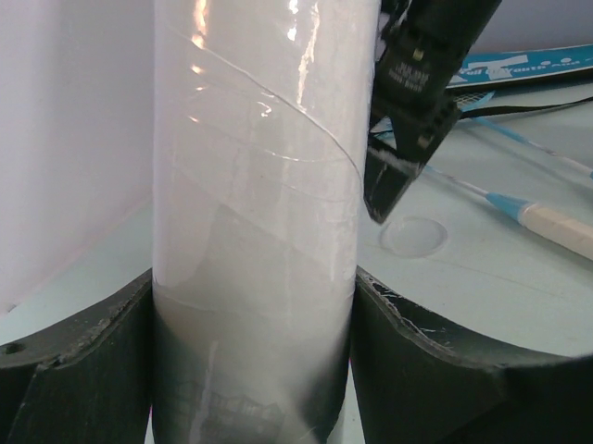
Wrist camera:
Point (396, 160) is 13.4 cm above the work surface.
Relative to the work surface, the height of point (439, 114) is 14.4 cm.
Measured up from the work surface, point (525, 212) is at 1.7 cm.
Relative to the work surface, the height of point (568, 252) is 0.0 cm.
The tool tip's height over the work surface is 21.9 cm.
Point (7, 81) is 26.3 cm above the work surface.
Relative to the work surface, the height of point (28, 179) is 13.7 cm.
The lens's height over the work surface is 31.8 cm.
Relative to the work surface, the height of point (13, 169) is 16.0 cm.
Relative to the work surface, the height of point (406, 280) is 0.0 cm.
